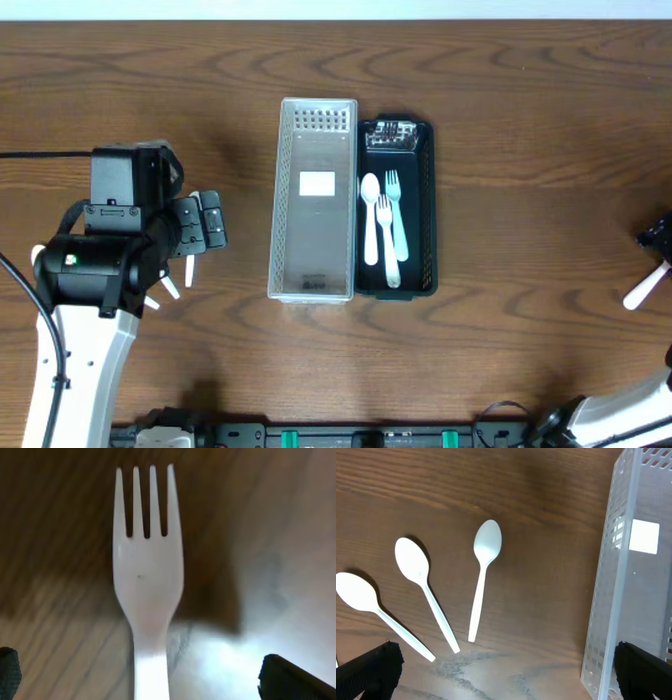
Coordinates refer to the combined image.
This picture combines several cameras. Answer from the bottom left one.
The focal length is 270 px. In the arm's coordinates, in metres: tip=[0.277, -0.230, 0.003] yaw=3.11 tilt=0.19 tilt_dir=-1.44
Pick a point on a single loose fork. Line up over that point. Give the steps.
Single loose fork: pixel (149, 583)
Where the gripper would land: (138, 650)
Error right in the picture ≈ 0.004 m
Error up in the picture ≈ 0.029 m
Picture right, in the arm's axes = (cos(yaw), sin(yaw)) = (cos(3.11), sin(3.11)) = (-1.000, 0.032)
Picture up, in the arm's axes = (-sin(yaw), cos(yaw)) = (-0.032, -1.000)
Move = error right · picture right + error up · picture up = 0.004 · (-1.000, 0.032) + 0.029 · (-0.032, -1.000) = (-0.005, -0.029) m
New position = tip + move = (0.277, -0.230) + (-0.005, -0.029) = (0.272, -0.259) m
Distance to move = √((-0.005)² + (-0.029)²) = 0.029 m
Lined up before the move (within 0.02 m)? 0.029 ≥ 0.02, so no
